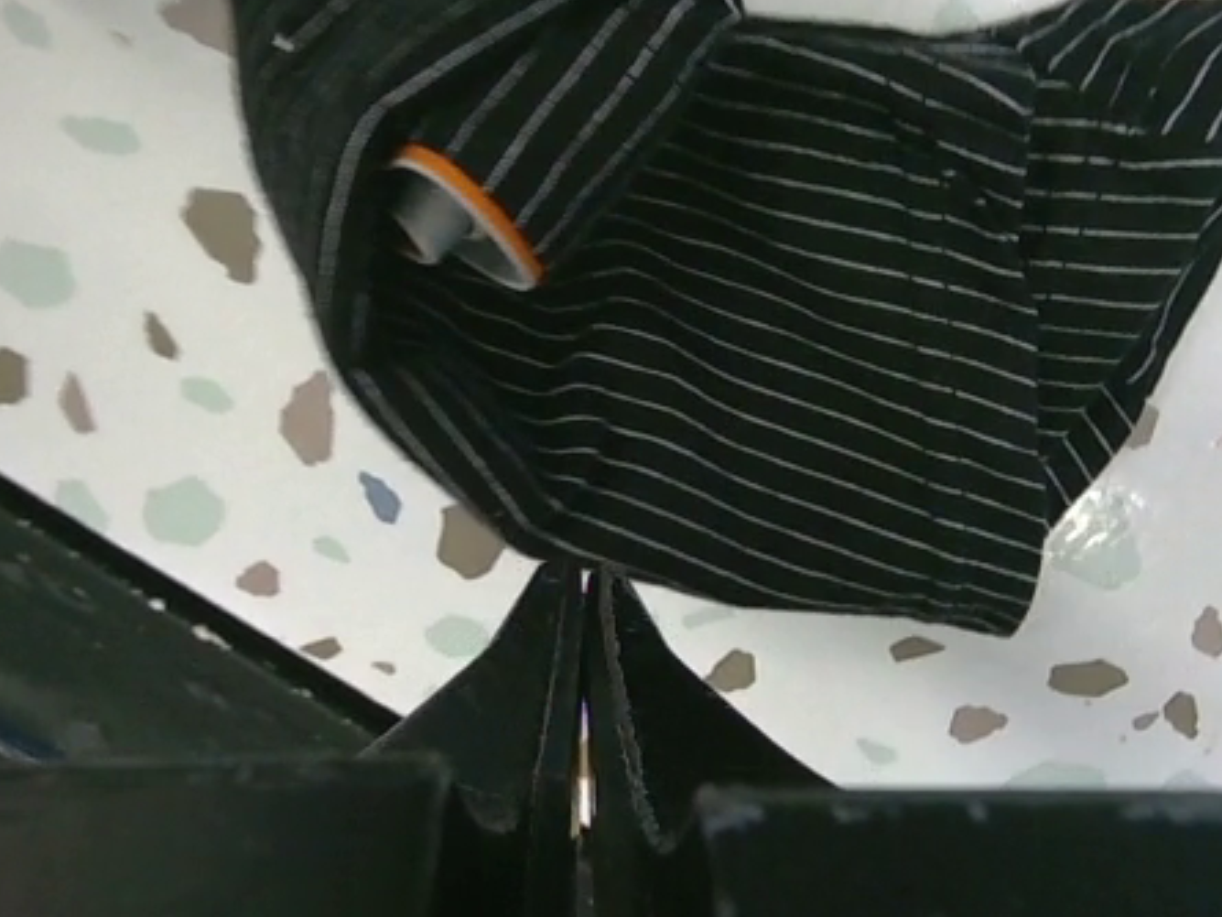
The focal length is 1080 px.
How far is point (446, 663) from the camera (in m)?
0.236
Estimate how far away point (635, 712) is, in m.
0.091
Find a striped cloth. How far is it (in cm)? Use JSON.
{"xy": [860, 303], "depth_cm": 17.1}
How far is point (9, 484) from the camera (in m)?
0.243
